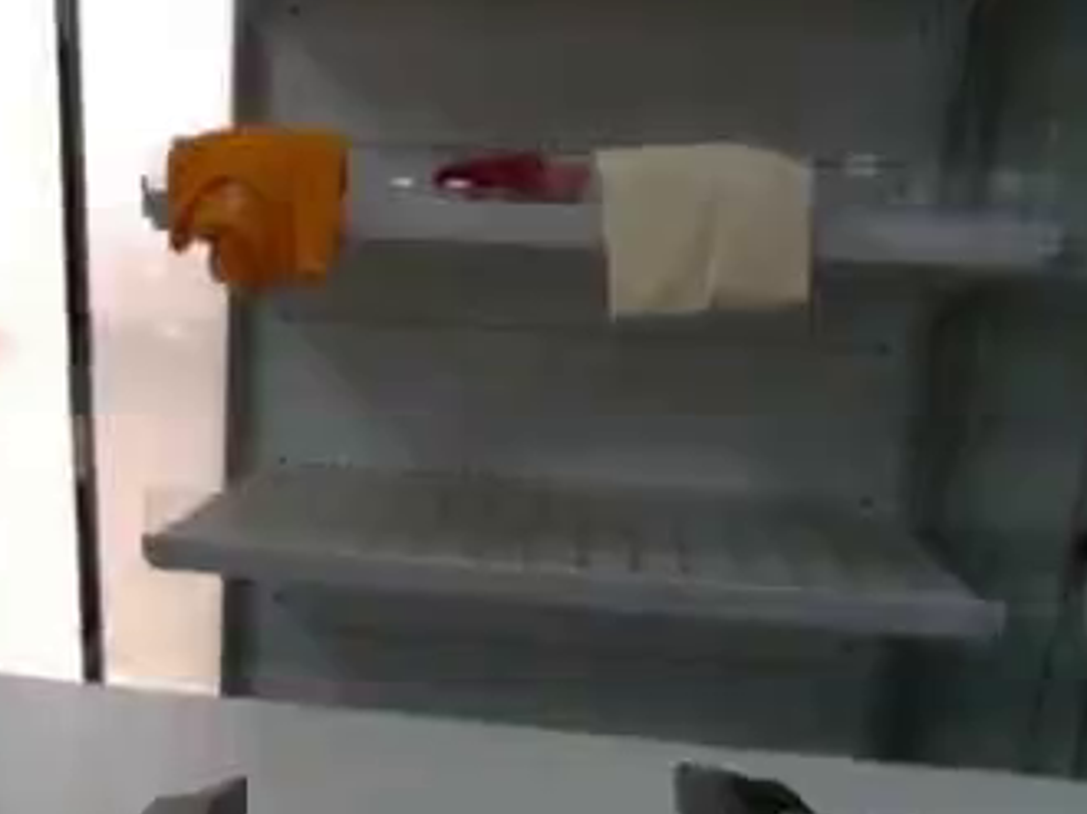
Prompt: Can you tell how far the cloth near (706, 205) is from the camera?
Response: Roughly 103.7cm.

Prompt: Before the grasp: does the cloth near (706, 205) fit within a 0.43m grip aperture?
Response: Yes.

